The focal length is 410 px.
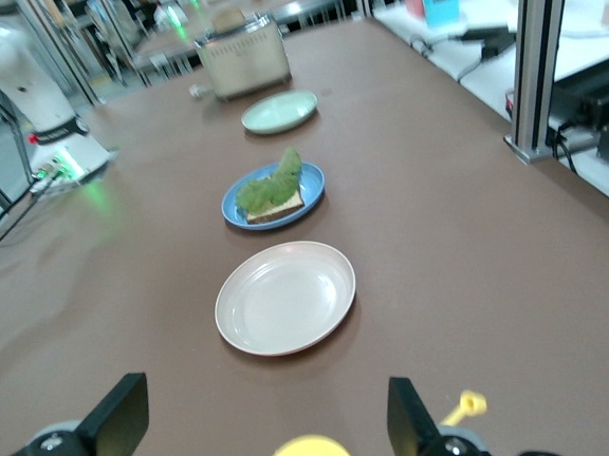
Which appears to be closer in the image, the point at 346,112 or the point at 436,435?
the point at 436,435

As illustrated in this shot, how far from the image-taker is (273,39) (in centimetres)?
117.7

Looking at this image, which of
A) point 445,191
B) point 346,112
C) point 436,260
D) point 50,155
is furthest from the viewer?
point 50,155

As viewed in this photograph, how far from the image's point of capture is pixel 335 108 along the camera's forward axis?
1.02 metres

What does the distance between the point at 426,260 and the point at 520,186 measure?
20.4 centimetres

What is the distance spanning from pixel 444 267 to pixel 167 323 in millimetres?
402

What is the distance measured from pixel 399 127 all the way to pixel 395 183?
0.660 feet

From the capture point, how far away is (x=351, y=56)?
4.219ft

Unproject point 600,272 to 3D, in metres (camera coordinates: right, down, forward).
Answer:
(0.342, 0.052, 0.474)

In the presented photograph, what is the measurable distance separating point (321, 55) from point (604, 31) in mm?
764

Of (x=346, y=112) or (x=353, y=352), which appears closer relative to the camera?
(x=353, y=352)

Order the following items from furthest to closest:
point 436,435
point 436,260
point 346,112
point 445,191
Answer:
point 346,112 → point 445,191 → point 436,260 → point 436,435

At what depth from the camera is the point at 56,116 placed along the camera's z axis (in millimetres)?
1032

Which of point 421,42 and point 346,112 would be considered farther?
point 421,42

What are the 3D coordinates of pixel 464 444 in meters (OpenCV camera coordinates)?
(0.040, 0.055, 0.102)

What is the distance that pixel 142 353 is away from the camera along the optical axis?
565 millimetres

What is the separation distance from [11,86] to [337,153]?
785mm

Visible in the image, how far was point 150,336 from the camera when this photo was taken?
0.59 m

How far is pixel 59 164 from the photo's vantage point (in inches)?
42.04

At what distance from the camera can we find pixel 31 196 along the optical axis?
1107mm

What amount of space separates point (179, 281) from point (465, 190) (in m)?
0.48

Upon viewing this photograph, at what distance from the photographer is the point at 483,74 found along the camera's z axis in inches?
37.34

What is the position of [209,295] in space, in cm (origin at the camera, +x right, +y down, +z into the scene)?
(-14.5, 10.3, 62.1)
